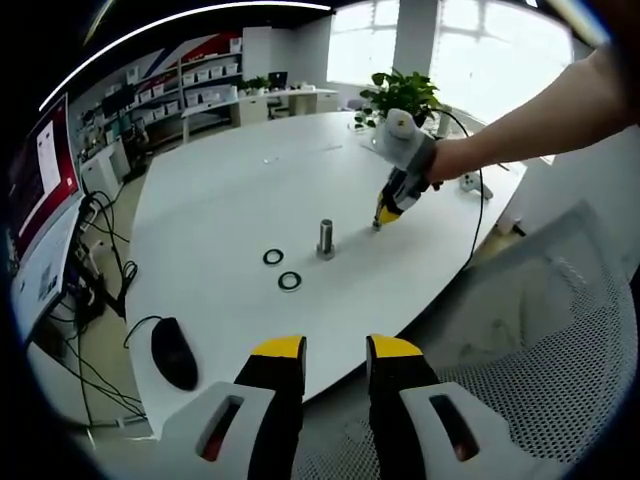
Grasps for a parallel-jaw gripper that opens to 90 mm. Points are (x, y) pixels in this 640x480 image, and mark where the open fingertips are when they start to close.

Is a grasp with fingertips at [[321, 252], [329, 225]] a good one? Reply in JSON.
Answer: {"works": true}

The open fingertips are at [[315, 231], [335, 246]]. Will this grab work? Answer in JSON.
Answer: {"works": true}

